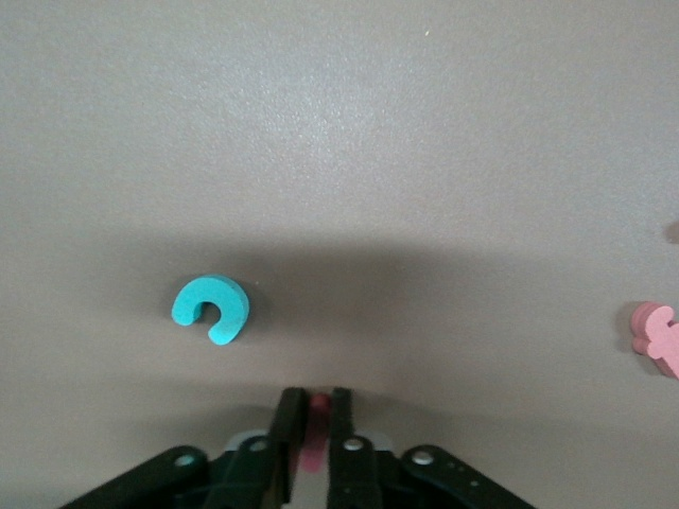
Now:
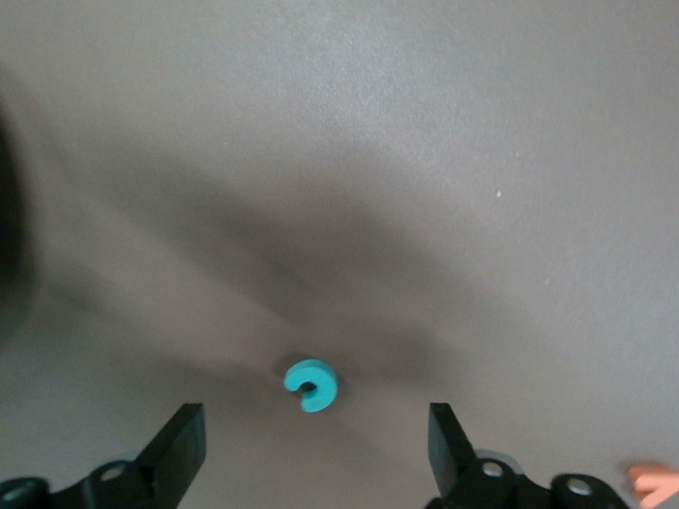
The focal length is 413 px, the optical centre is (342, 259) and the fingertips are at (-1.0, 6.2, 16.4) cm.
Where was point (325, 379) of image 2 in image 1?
[230, 295]
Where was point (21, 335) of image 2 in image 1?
out of view
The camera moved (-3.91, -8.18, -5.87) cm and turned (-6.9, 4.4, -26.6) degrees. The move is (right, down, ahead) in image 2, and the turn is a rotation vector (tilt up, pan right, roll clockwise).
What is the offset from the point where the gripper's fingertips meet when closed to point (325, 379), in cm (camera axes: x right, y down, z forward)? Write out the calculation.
In image 1: (230, 295)
Lens distortion: small
Corrected for the turn = (230, 295) rotated by (6.9, -4.4, 26.6) degrees = (203, 184)
Parallax in y = 184 - 379 = -195 px
Pixels from centre = 184 - 259 = -75 px
Depth = (focal length * move down - pixels from centre * move ahead) / parallax = (413 * (-8.18) - (-75) * (-5.87)) / (-195) = (-3378.34 - 440.25) / (-195) = -3818.59 / (-195) = 19.6 cm
Right of the camera = (x - centre x) * depth / focal length = (325 - 342) * 19.6 / 413 = -0.8 cm
Down from the camera = (y - centre y) * depth / focal length = (379 - 259) * 19.6 / 413 = 5.7 cm
From the fingertips = (right, down, depth) - fingertips = (-0.8, 5.7, 19.6) - (-1.0, 6.2, 16.4) = (0.2, -0.5, 3.2) cm
Would closing now pinch that exact spot? no
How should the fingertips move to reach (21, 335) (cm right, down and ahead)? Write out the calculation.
In image 1: out of view, so can't triangulate
Depth by eye ≈ 19.5 cm
Right of the camera ≈ -15.4 cm
Down from the camera ≈ 3.7 cm
From the fingertips = (right, down, depth) - fingertips = (-15.4, 3.7, 19.5) - (-1.0, 6.2, 16.4) = (-14.4, -2.5, 3.1) cm
Would closing now pinch that exact spot? no
